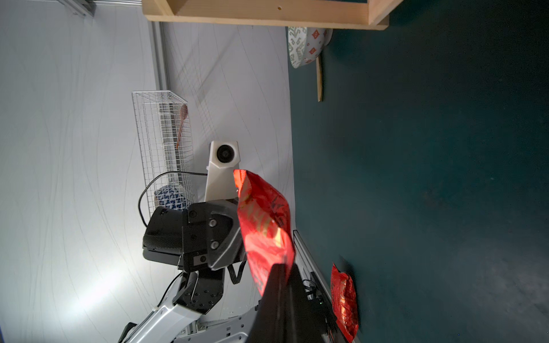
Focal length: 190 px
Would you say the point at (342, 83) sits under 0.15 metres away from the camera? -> No.
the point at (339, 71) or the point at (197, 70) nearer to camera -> The point at (339, 71).
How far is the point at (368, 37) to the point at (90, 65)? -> 0.727 metres.
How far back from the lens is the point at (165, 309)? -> 0.299 metres.
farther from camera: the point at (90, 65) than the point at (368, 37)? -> Yes.
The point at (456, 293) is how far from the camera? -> 0.150 metres.
